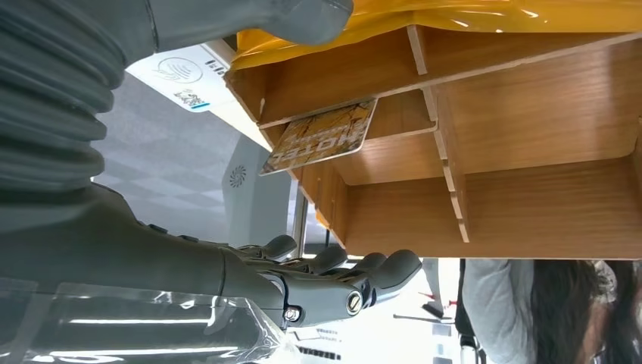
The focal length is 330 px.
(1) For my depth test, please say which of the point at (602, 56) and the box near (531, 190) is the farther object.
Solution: Comparing the box near (531, 190) and the point at (602, 56), the more distant object is the box near (531, 190).
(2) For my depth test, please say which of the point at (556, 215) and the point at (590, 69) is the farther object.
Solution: Comparing the point at (590, 69) and the point at (556, 215), the more distant object is the point at (556, 215).
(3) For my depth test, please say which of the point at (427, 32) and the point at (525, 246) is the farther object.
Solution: Comparing the point at (525, 246) and the point at (427, 32), the more distant object is the point at (525, 246).
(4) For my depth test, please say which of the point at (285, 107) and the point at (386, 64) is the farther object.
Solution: Comparing the point at (386, 64) and the point at (285, 107), the more distant object is the point at (285, 107).
